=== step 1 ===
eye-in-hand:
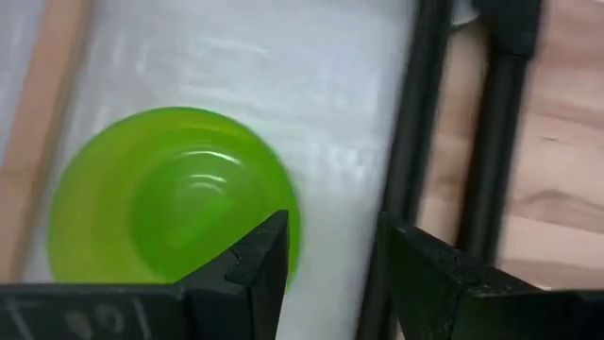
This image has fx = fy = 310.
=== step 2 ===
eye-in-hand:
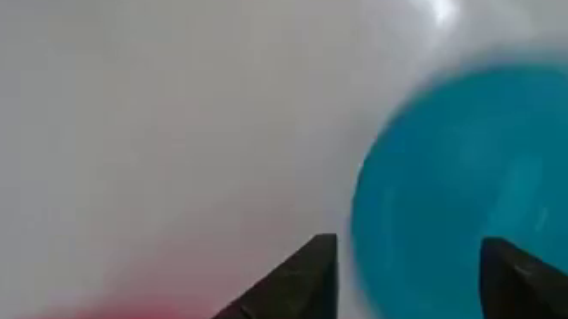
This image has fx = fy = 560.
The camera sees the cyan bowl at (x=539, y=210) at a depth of 23.3 cm.
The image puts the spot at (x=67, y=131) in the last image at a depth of 27.4 cm.
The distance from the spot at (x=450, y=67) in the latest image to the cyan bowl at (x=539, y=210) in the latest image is 7.5 cm.
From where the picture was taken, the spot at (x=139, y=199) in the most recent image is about 27.2 cm away.
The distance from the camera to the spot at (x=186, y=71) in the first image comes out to 20.2 cm.
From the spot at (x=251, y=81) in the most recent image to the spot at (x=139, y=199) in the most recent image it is 7.7 cm.
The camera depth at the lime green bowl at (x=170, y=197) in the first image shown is 18.8 cm.
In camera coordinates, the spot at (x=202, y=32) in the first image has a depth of 20.2 cm.
